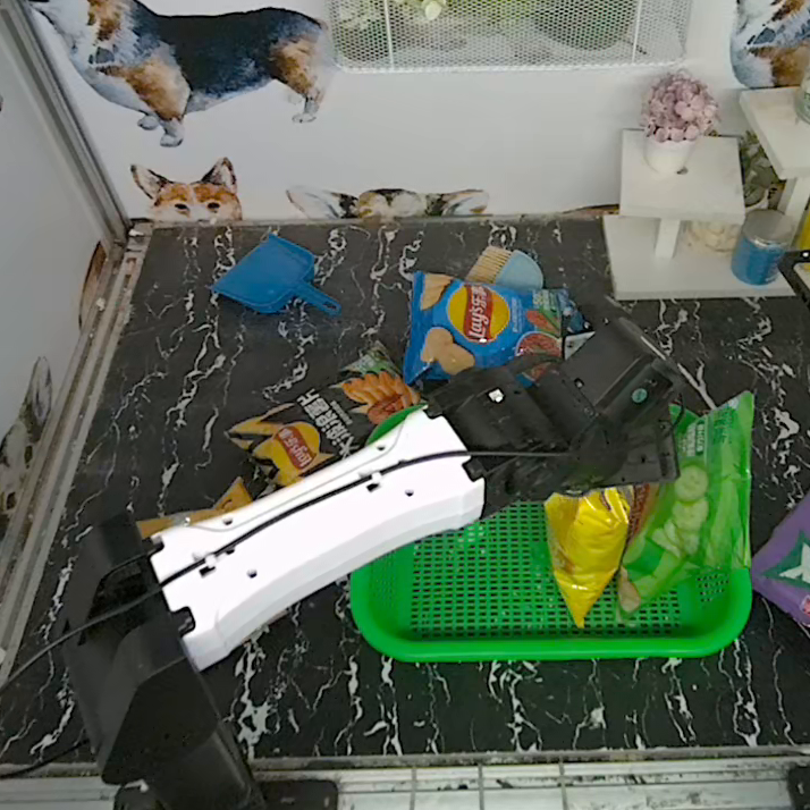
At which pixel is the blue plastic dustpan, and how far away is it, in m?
(278, 273), 1.197 m
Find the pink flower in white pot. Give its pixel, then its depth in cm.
(676, 108), 99.8 cm
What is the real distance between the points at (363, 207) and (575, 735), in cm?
76.6
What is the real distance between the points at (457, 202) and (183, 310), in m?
0.415
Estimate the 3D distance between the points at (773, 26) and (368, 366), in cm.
65.4
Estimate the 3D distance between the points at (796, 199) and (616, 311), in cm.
27.4
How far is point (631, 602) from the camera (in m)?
0.854
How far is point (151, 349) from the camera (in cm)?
110.2
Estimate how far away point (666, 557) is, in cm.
81.1
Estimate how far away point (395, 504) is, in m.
0.476
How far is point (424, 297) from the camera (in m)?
1.063
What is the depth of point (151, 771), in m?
0.464
